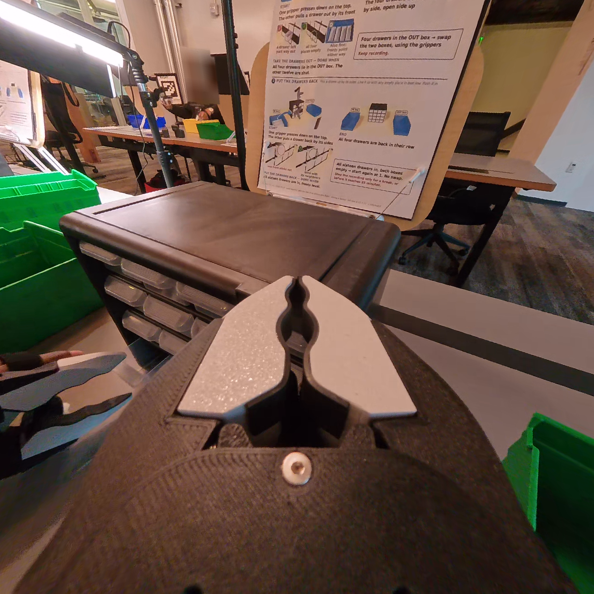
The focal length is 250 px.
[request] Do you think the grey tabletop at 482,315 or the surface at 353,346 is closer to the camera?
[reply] the surface at 353,346
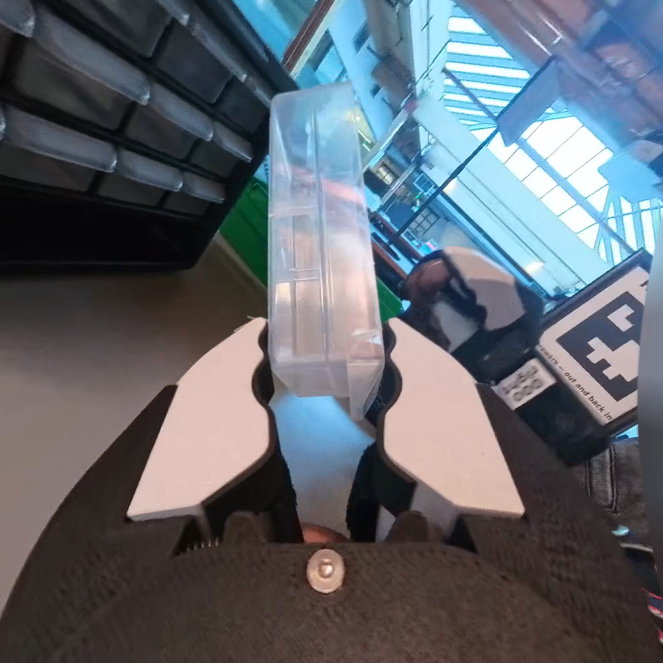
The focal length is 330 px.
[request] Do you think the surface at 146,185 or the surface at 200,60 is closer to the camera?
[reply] the surface at 200,60
